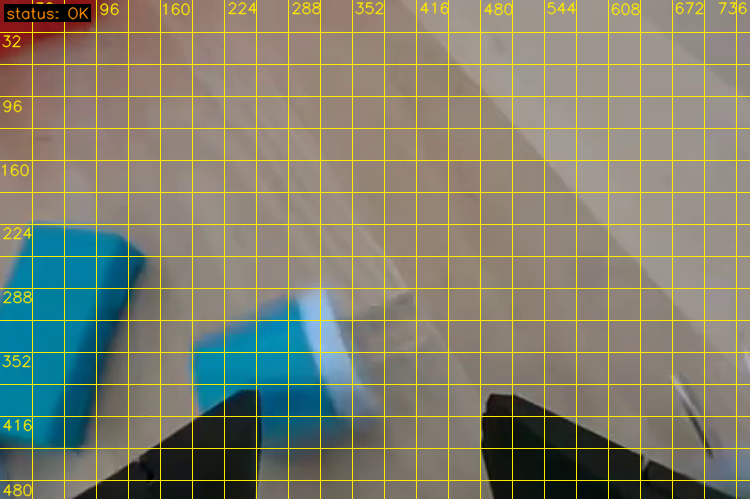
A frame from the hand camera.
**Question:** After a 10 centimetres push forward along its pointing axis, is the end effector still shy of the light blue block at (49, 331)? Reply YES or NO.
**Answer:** NO

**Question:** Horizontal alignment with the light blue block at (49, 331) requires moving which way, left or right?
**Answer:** left

